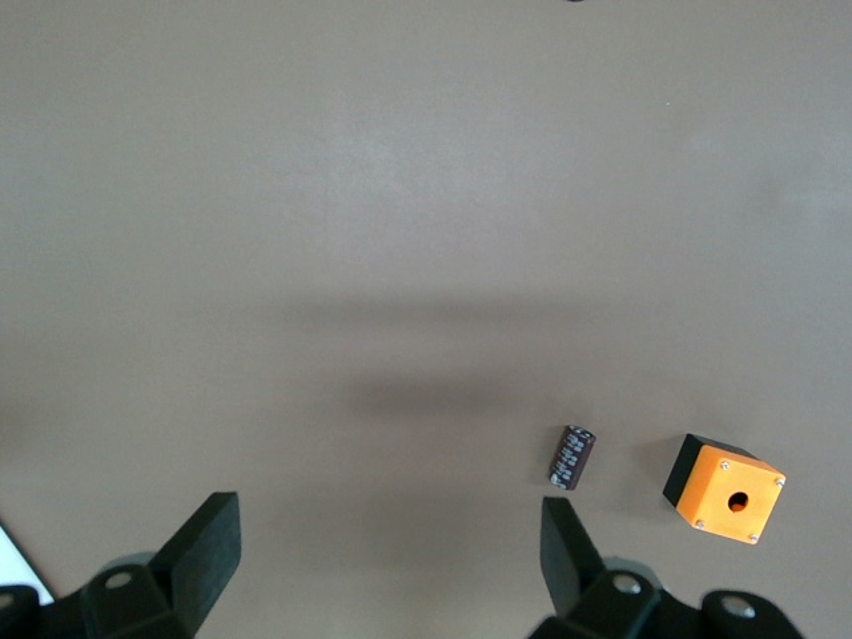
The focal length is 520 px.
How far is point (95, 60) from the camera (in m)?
0.475
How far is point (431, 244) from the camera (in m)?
0.511
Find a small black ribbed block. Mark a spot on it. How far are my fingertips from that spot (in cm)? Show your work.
Where the fingertips would meet: pixel (395, 509), depth ≈ 16.4 cm
Small black ribbed block: pixel (571, 455), depth ≈ 53.0 cm
Ahead = object depth - fingertip depth = 53.0 - 16.4 = 36.6 cm
Right of the fingertips ≈ 15.8 cm
Down from the fingertips ≈ 7.9 cm
Total distance = sqrt(ahead^2 + right^2 + down^2) = sqrt(36.6^2 + 15.8^2 + 7.9^2) = 40.6 cm
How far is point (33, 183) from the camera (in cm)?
49.3
